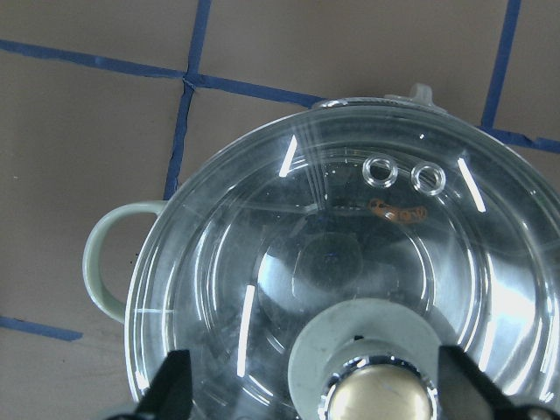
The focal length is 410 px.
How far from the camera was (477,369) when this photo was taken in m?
0.126

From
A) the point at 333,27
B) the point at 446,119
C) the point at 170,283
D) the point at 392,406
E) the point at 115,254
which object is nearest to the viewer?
the point at 392,406

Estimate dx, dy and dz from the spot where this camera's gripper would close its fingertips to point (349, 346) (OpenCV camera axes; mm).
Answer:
(15, -3, 3)

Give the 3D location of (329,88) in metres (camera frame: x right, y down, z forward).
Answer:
(0.039, -0.098, 0.330)

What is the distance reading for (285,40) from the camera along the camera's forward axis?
0.329 meters

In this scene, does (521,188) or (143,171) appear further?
(143,171)

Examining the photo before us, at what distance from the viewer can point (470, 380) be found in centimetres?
12.1

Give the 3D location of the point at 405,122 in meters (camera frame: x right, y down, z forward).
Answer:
(0.062, -0.044, 0.204)

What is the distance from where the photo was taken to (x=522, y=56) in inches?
12.67

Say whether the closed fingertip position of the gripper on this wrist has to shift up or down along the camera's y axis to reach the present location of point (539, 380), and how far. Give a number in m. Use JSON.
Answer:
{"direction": "down", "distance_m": 0.036}

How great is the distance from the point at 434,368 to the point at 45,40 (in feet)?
1.223

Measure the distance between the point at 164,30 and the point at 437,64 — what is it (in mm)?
223

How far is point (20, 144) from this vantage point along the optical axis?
1.138 ft

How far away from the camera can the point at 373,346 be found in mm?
157

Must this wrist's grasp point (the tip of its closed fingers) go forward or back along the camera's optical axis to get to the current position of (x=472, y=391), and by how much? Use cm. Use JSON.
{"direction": "back", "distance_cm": 4.1}

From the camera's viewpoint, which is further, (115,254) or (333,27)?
(115,254)

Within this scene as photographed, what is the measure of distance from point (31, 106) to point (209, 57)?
0.518 feet

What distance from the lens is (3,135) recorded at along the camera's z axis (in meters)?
0.347

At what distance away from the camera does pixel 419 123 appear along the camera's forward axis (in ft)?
0.667

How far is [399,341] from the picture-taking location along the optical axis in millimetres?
167

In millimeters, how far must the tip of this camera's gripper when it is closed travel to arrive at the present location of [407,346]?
40

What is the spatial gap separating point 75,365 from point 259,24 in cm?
33.6

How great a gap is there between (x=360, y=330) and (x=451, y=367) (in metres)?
0.043

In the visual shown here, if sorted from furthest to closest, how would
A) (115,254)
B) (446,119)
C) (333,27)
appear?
(115,254) → (333,27) → (446,119)

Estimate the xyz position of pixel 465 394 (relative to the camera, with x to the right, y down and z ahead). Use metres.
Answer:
(0.056, 0.056, 0.124)

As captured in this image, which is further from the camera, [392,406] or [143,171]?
[143,171]

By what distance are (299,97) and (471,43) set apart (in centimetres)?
14.2
